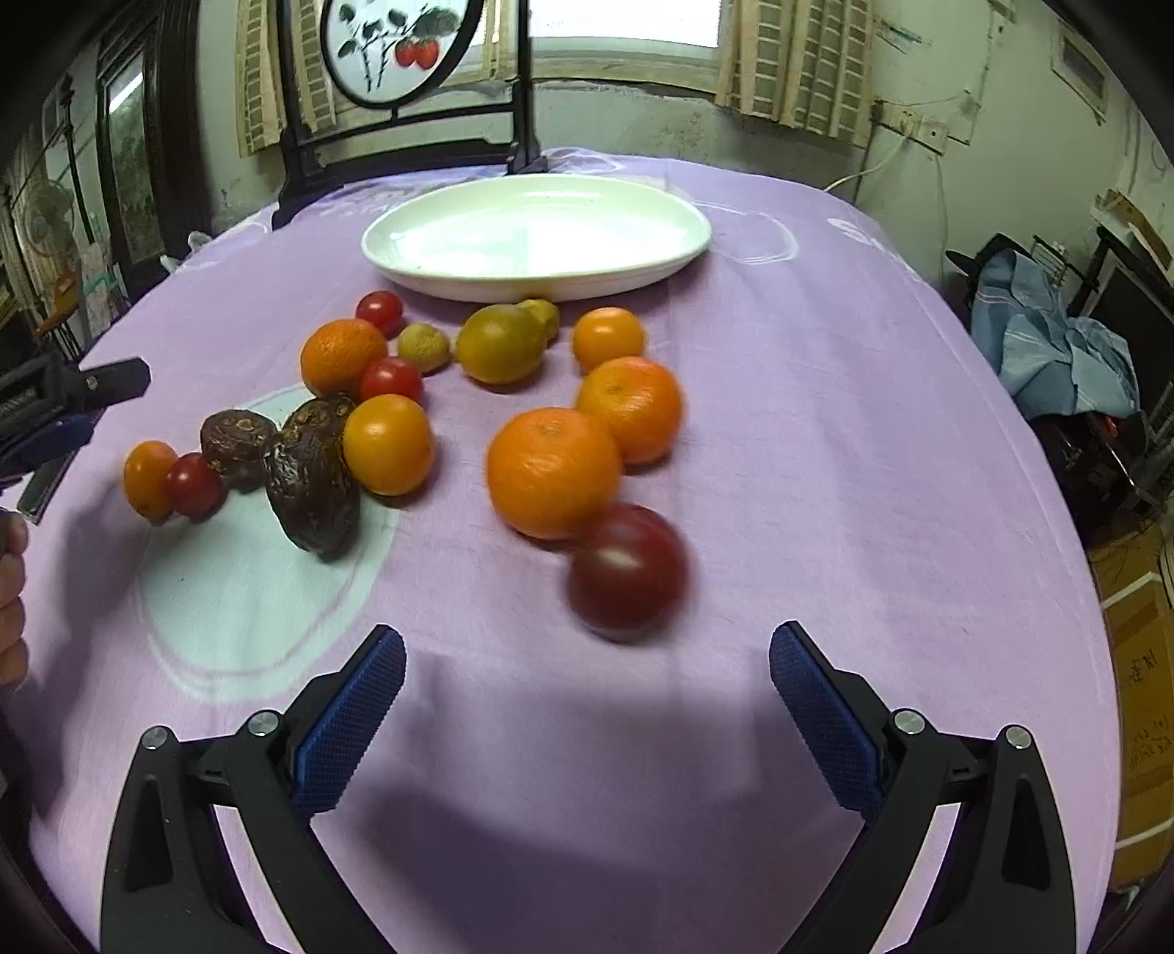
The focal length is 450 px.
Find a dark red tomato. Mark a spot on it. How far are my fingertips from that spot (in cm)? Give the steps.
Where the fingertips would meet: at (593, 624), depth ≈ 12.9 cm
Dark red tomato: at (629, 568), depth ≈ 11.7 cm
Forward = object depth - fingertip depth = 11.7 - 12.9 = -1.2 cm
Right of the fingertips ≈ 0.9 cm
Down from the fingertips ≈ -1.9 cm
Straight-line distance = sqrt(forward^2 + right^2 + down^2) = sqrt((-1.2)^2 + 0.9^2 + (-1.9)^2) = 2.4 cm
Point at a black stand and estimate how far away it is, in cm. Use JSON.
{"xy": [312, 180], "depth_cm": 43.1}
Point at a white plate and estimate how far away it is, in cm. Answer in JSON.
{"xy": [511, 236], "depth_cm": 31.2}
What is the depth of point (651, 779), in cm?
10.9
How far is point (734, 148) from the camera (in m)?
0.80
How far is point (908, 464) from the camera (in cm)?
17.9
